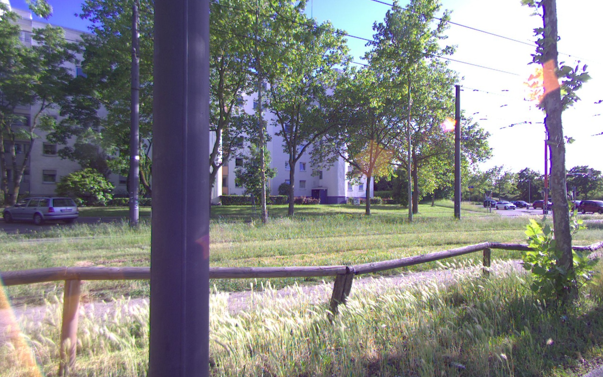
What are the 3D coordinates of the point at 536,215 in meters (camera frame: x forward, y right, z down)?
(4.22, 3.05, 0.34)

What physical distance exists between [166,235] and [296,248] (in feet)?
15.1

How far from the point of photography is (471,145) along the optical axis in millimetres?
32334

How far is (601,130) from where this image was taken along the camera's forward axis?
1826 centimetres

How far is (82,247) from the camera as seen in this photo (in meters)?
8.65

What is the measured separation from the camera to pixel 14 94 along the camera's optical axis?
80.3ft

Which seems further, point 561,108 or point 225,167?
point 225,167

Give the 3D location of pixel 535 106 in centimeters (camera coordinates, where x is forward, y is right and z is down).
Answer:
(452, 323, -108)

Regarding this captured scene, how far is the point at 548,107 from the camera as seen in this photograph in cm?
424

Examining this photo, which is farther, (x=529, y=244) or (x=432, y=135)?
(x=432, y=135)

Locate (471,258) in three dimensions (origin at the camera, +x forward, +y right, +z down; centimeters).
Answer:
(752, 391, 154)

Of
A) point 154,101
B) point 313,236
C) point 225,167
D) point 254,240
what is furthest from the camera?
point 225,167

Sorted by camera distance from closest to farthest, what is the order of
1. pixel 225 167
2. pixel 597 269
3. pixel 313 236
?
pixel 597 269 → pixel 313 236 → pixel 225 167

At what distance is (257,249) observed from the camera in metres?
8.34

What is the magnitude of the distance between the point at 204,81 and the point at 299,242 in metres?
7.51

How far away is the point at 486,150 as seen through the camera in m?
33.1

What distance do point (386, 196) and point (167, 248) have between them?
171ft

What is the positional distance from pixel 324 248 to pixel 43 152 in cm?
3873

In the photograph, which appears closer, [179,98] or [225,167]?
[179,98]

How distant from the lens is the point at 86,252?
7.88 meters

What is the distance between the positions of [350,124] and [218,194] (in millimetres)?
18875

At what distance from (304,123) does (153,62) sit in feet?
89.4

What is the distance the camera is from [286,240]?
402 inches
